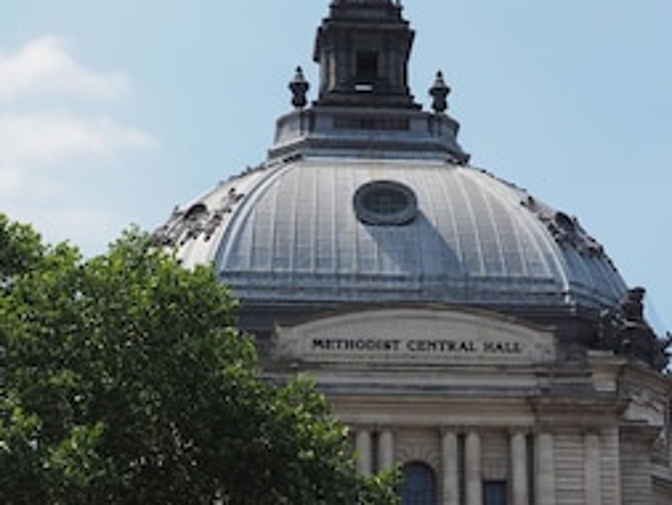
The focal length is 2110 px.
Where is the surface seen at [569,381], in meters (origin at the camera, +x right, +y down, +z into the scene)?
(8.85, 4.88, 79.70)

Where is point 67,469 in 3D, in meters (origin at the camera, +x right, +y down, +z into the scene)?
(-5.30, 4.28, 41.84)

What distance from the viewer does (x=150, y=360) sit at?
45285mm

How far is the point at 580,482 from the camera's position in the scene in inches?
3113

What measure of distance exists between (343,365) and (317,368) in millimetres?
1038

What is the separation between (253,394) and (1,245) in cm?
726

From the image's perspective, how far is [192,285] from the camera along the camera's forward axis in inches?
1828

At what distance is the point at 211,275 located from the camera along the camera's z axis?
48137 millimetres

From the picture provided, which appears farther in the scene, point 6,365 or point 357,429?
point 357,429

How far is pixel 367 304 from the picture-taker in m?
79.6

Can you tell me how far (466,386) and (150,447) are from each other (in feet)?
117

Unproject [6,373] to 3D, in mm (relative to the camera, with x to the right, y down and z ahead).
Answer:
(-6999, 2570, 45007)

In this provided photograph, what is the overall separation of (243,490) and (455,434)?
116 feet

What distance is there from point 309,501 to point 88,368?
555cm

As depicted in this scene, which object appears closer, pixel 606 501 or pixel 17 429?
pixel 17 429

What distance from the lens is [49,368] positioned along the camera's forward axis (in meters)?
45.0

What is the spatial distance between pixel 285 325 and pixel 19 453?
123 ft

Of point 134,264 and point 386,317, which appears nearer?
point 134,264

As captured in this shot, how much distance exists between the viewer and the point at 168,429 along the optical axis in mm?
44837

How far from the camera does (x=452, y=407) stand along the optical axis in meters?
79.1

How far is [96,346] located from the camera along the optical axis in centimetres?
4528
